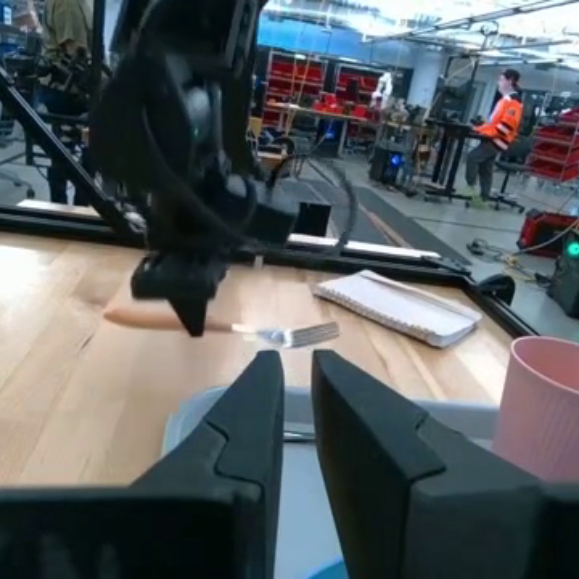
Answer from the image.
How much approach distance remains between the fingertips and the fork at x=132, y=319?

~37.5 cm

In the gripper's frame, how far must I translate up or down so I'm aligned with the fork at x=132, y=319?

down 15.3 cm

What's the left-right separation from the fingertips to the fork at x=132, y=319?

left 13.3 cm

